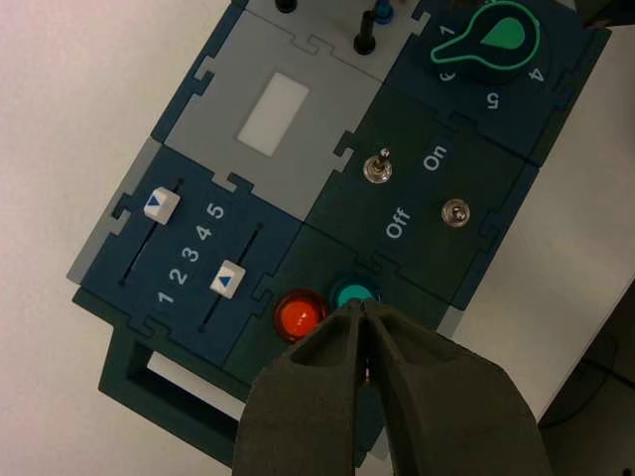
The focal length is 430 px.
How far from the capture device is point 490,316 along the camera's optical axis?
33.4 cm

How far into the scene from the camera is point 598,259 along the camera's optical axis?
33.3 cm

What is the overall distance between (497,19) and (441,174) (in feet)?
0.307

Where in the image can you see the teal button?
(352, 294)

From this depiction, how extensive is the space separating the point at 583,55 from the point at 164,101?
30.9cm

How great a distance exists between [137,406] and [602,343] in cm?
49.0

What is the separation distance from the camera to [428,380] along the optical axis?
0.270ft

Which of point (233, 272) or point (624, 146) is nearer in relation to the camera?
point (233, 272)

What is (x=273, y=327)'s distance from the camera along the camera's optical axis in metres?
0.256

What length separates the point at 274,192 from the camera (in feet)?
0.862

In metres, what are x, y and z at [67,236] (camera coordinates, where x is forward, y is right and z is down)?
(0.357, -0.203, -0.001)

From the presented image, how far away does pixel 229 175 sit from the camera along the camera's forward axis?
0.265 metres

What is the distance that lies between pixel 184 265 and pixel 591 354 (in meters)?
0.469

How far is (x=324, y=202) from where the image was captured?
0.261 metres

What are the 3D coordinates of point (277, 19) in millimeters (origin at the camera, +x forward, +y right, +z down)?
(270, -25, -137)

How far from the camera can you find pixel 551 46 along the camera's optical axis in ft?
0.854

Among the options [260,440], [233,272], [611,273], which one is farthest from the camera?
[611,273]

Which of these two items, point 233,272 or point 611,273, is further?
point 611,273
